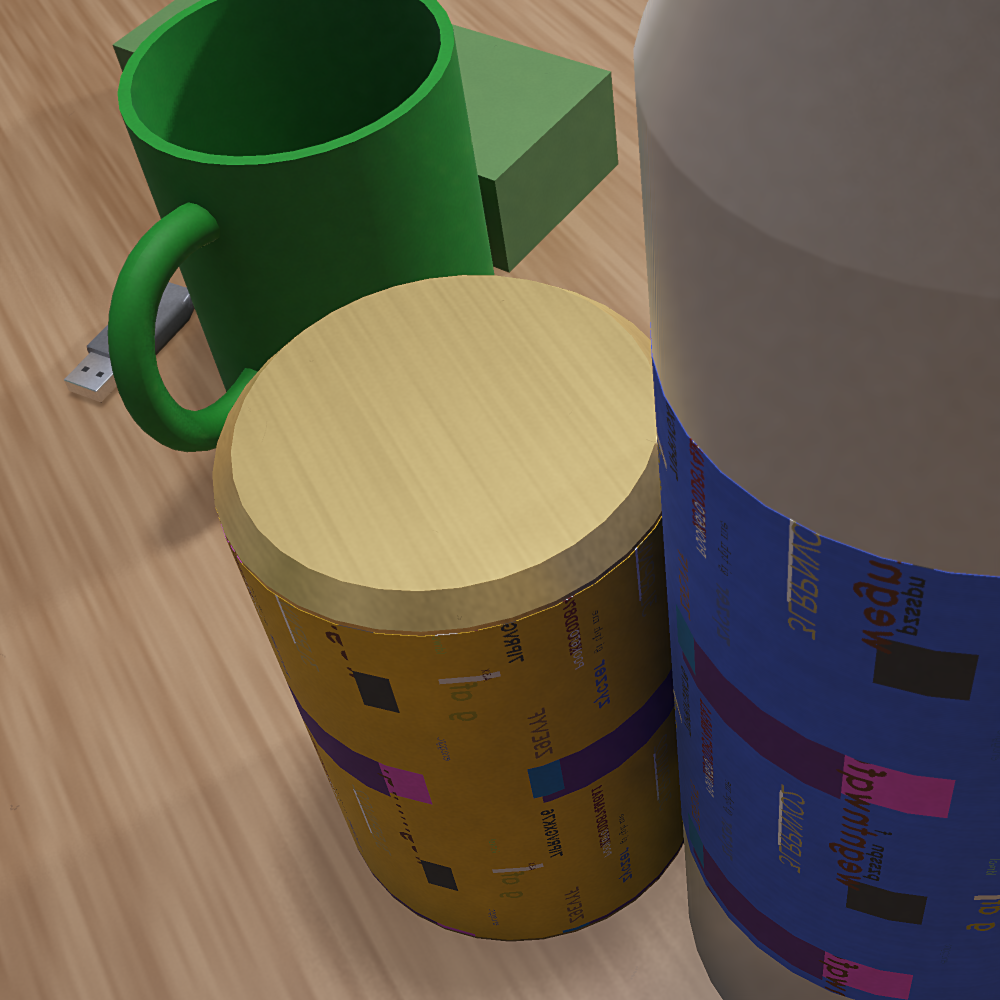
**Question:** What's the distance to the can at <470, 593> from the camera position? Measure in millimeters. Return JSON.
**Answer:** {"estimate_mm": 201}

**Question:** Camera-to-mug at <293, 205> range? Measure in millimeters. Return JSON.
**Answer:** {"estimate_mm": 314}

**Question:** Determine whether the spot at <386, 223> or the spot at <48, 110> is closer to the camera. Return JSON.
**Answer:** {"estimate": "spot at <386, 223>"}

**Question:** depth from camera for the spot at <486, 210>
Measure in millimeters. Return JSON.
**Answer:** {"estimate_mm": 399}

